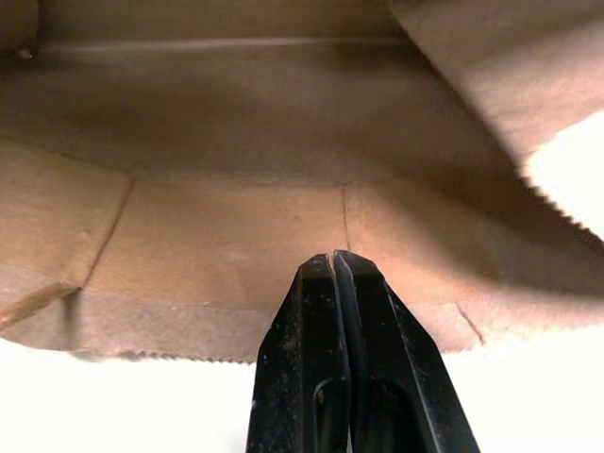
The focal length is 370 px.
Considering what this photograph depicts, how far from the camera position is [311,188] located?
14.3 cm

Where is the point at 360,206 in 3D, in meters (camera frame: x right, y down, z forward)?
(0.022, -0.008, 0.135)

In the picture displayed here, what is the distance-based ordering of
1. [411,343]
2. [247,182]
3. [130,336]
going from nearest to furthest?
[411,343], [130,336], [247,182]

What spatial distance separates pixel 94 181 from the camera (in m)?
0.137

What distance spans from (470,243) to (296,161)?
0.072m

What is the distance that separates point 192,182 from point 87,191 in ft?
0.122

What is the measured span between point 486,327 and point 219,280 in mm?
77

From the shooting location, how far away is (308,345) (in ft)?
0.203

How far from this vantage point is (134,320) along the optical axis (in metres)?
0.105

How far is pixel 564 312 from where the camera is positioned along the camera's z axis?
9.8 centimetres

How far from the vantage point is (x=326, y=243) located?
125mm

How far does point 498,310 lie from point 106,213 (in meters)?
0.127

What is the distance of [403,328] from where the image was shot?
0.067 meters

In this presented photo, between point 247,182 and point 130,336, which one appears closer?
point 130,336

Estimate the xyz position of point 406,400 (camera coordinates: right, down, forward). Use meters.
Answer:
(0.016, 0.026, 0.056)

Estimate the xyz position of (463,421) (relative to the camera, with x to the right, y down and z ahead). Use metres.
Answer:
(0.024, 0.028, 0.054)

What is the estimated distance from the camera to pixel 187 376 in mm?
108

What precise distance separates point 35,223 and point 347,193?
0.106 m

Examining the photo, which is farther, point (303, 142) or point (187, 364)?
point (303, 142)

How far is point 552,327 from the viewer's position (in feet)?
0.319

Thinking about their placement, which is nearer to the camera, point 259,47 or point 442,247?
point 442,247

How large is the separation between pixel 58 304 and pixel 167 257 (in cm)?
3.3

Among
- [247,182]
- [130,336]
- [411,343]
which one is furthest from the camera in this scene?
[247,182]
